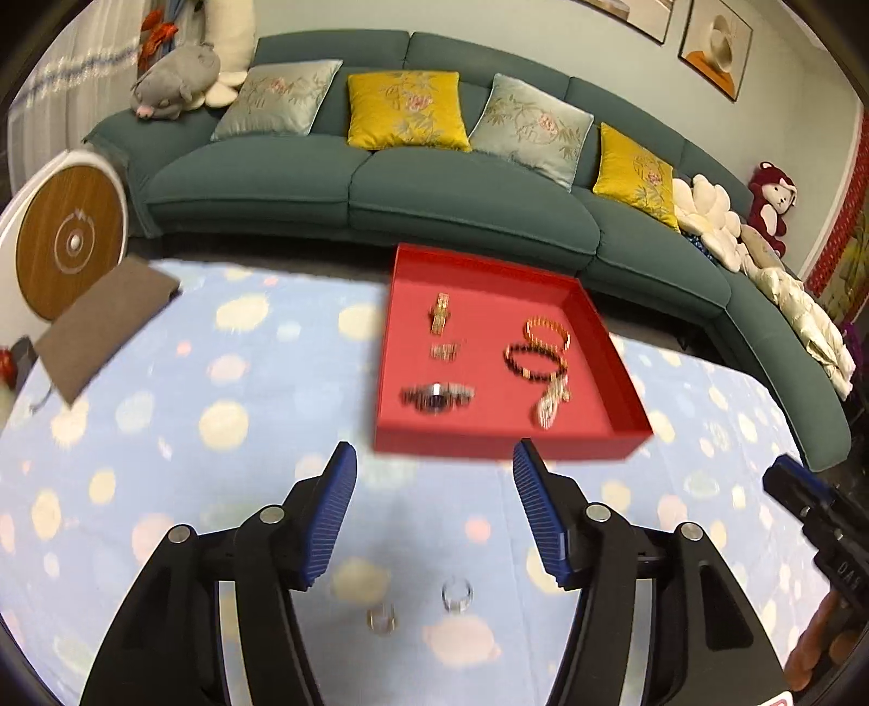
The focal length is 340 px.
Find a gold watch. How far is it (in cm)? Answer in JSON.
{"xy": [440, 314], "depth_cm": 35.6}
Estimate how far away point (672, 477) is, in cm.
27.8
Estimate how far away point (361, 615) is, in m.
0.163
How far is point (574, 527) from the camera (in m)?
0.070
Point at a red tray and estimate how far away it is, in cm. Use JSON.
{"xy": [614, 380], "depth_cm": 31.4}
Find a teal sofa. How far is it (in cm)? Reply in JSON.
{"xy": [435, 185], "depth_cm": 76.4}
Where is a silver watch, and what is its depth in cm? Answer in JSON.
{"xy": [438, 397], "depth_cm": 27.4}
